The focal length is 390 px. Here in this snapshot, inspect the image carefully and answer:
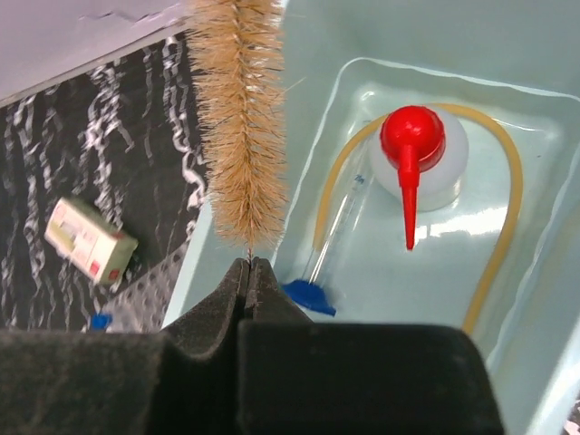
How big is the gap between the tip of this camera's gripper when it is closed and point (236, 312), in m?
0.058

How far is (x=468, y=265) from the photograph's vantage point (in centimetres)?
32.0

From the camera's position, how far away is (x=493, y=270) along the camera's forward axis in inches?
12.27

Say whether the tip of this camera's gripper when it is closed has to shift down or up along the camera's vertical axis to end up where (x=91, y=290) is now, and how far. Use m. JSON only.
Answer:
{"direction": "down", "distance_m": 0.072}

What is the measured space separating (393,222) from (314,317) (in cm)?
11.1

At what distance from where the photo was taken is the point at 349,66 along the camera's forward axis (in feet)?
1.062

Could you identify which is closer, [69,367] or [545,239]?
[69,367]

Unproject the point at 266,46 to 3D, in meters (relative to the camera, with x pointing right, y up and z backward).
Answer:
(-0.007, 0.048, -0.111)

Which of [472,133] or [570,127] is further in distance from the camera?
[472,133]

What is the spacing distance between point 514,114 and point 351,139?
127mm

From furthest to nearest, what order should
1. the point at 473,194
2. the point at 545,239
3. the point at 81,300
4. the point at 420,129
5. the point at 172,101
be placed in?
the point at 81,300, the point at 172,101, the point at 473,194, the point at 545,239, the point at 420,129

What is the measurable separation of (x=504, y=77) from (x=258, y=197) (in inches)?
9.48

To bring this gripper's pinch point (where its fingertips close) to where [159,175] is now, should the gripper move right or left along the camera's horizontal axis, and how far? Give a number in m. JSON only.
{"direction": "left", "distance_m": 0.135}

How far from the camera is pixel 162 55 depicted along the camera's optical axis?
45.8 centimetres

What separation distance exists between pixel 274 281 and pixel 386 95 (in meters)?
0.279

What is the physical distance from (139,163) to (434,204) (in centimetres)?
33.2

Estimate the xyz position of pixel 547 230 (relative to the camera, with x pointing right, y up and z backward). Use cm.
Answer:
(17.1, -0.9, -26.7)

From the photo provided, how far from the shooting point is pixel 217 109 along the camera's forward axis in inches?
4.48

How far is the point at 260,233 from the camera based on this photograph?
12.8cm

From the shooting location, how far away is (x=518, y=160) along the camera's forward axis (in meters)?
0.310

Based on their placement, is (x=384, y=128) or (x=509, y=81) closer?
(x=384, y=128)

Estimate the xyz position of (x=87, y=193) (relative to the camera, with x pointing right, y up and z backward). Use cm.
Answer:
(-26.0, 3.1, -49.1)

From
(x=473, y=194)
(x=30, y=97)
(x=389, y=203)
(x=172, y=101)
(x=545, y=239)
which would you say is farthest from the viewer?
(x=30, y=97)

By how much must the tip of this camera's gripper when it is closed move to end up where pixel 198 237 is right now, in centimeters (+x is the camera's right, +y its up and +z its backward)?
(-4.4, 0.6, -10.2)

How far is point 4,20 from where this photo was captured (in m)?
0.433

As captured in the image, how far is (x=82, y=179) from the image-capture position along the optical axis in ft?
1.624
